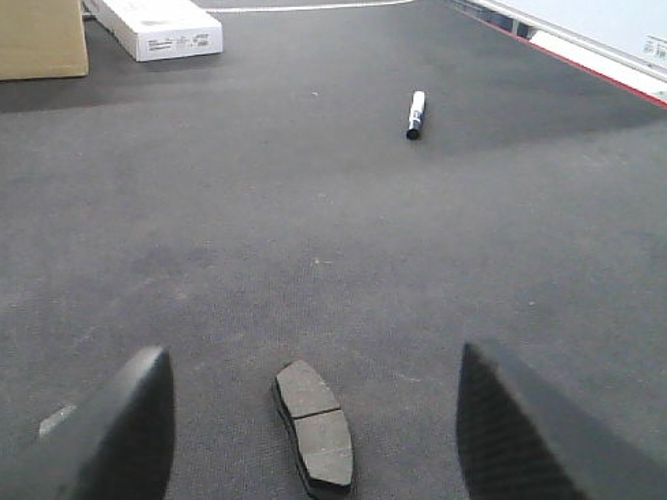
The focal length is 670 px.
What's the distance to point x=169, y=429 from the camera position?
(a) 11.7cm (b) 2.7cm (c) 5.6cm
(a)
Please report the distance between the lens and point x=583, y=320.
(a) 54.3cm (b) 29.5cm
(a)
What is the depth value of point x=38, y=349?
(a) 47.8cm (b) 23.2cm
(a)
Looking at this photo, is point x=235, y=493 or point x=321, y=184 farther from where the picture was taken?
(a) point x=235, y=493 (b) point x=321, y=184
(b)
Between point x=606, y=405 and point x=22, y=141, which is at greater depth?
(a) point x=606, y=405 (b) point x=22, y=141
(b)
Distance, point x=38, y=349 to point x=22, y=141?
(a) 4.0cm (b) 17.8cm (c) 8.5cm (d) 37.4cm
(d)
